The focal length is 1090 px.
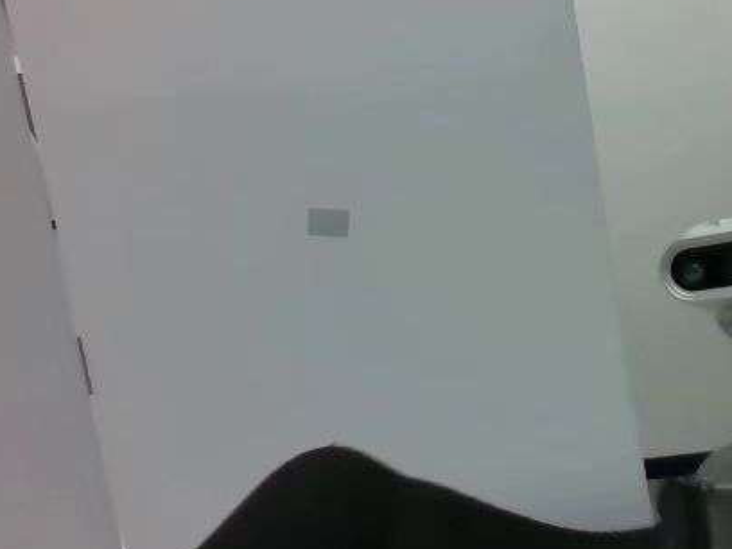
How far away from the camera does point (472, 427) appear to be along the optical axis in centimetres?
83.1

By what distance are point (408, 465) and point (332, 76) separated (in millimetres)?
301

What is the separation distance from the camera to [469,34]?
0.790m

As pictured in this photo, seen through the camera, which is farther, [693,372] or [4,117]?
[693,372]

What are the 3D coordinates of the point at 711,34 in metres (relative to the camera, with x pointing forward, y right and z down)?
(1.818, 0.579, -0.403)

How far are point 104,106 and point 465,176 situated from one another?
27.4 centimetres

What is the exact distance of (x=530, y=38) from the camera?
2.581 ft

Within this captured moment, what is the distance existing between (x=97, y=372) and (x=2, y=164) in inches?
6.88

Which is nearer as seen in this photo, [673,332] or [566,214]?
[566,214]

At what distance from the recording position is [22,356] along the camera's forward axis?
0.769 metres

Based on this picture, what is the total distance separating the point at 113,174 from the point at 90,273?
78 mm

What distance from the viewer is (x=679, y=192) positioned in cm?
186.1

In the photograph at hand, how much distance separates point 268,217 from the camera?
32.46 inches

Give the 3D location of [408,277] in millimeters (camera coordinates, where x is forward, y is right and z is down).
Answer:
(819, 32, 2)

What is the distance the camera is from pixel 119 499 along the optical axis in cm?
86.7

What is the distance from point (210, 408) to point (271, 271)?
117 millimetres

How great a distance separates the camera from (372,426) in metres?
0.839

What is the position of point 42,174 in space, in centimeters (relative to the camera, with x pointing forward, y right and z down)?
(83.9, -24.4, -7.5)

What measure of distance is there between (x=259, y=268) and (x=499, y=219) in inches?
7.29

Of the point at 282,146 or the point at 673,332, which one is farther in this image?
the point at 673,332

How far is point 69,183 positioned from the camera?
836mm
